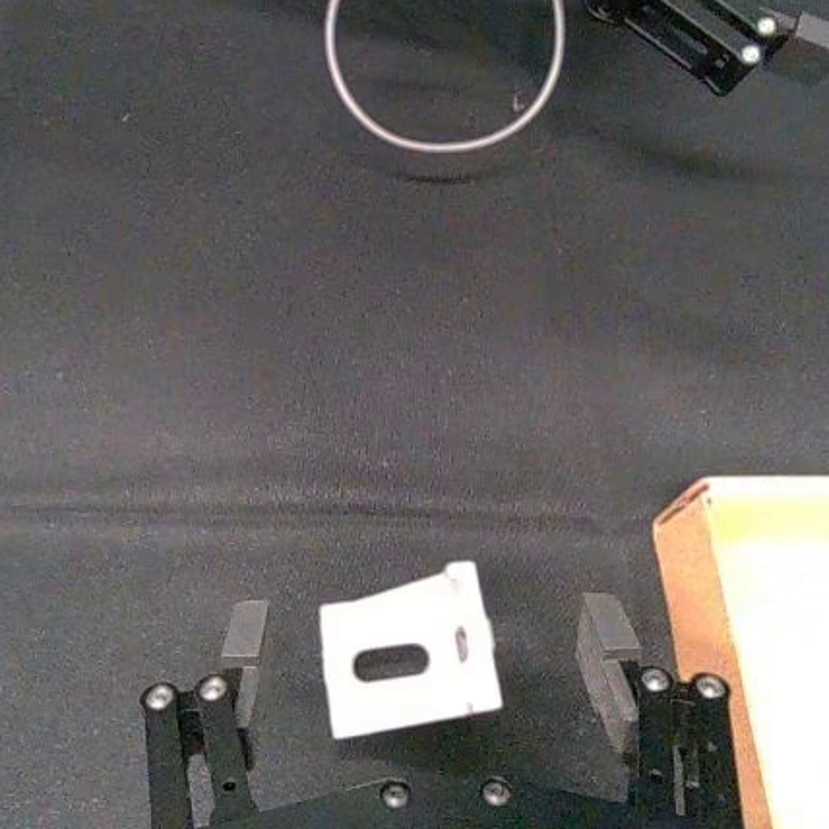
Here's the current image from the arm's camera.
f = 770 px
Looking at the picture, what's the actual width of the angle iron? Measure in centimetres. No need to be exact.
Answer:
3 centimeters
Estimate depth: the angle iron. Measure in centimetres. No need to be exact.
Answer:
21 centimeters
